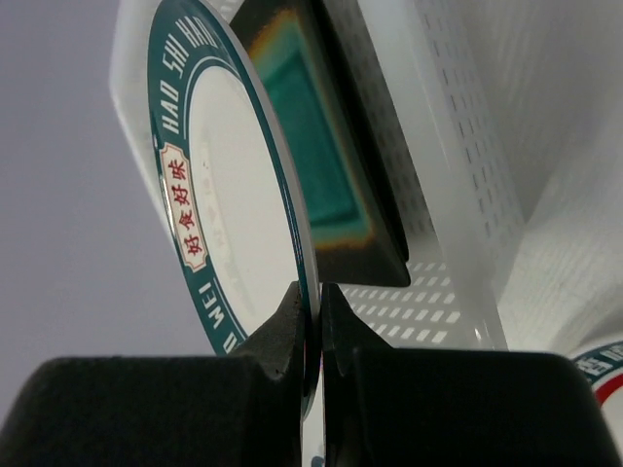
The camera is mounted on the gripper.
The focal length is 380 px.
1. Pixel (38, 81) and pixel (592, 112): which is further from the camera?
Pixel (38, 81)
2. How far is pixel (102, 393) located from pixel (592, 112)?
Approximately 7.7 inches
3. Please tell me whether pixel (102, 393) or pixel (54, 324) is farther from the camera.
Pixel (54, 324)
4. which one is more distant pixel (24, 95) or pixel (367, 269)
Pixel (24, 95)
